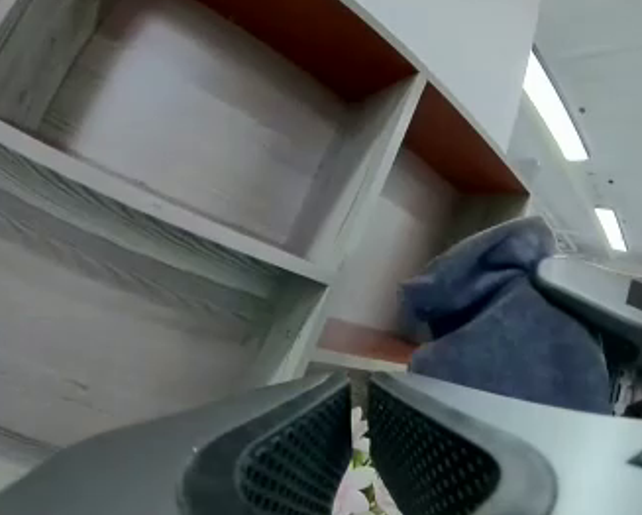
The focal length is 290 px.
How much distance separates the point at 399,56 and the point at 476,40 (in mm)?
382

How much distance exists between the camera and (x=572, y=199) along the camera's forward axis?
278.1 cm

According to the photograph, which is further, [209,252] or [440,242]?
[440,242]

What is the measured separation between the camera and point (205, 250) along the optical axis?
0.302 metres

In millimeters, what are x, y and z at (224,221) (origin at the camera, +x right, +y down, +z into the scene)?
(-105, -38, 316)

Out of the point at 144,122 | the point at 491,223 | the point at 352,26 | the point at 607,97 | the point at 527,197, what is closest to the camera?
the point at 352,26

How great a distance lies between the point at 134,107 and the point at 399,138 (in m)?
0.264

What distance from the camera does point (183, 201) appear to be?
29.6 centimetres

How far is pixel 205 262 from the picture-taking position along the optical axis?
1.006 feet

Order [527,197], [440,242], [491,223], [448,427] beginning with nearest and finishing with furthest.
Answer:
[448,427], [527,197], [491,223], [440,242]

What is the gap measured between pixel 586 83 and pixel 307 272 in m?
2.534

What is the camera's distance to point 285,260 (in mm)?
224

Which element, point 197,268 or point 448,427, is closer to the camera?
point 448,427

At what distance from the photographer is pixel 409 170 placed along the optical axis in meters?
0.425

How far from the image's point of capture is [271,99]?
307 millimetres

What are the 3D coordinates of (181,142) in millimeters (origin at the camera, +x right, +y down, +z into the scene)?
(-146, -115, 282)

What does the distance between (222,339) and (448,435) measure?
1.030ft

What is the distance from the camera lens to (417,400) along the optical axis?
0.085 m

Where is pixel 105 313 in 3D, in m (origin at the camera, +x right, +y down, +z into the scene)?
(-0.227, 0.062, 0.281)

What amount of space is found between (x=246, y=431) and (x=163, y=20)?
0.369 meters

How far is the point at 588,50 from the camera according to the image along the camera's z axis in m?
1.158

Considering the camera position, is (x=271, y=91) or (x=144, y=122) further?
(x=271, y=91)

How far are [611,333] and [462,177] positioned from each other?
34.2 centimetres
